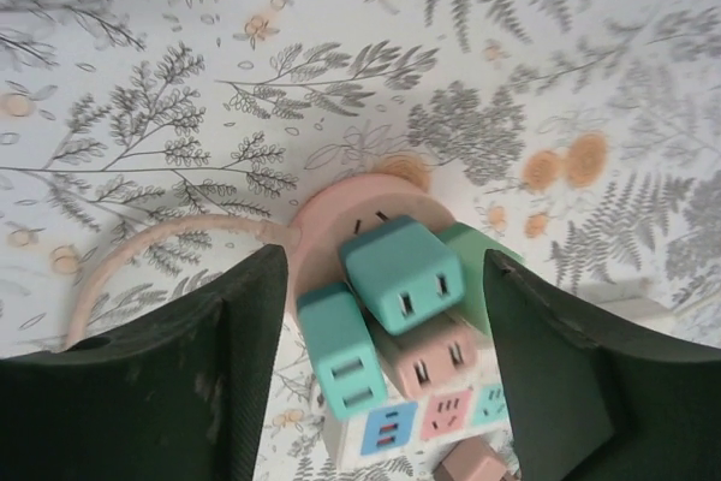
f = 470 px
Q1. How far is the blue outlet located at (x=388, y=425) from the end of the gripper fingers? Tell me briefly.
A1. Looks like 18.0 centimeters.

Q2. How far is the teal plug located at (x=338, y=339) from the end of the gripper fingers? Tell me briefly.
A2. Looks like 5.9 centimeters.

